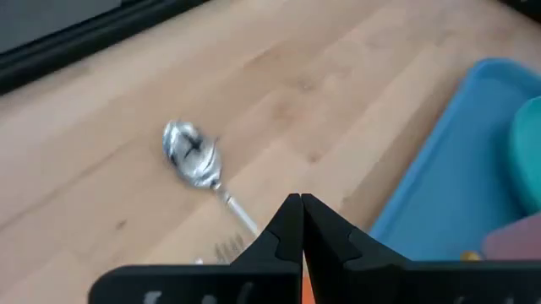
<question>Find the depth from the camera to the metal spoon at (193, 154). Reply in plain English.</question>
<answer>The metal spoon at (193, 154) sits about 25.9 centimetres away.</answer>
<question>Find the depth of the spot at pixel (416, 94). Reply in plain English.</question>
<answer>The spot at pixel (416, 94) sits about 36.4 centimetres away.</answer>
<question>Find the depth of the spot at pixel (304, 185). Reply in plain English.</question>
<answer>The spot at pixel (304, 185) sits about 27.5 centimetres away.</answer>
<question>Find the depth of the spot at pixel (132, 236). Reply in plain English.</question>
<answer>The spot at pixel (132, 236) sits about 22.8 centimetres away.</answer>
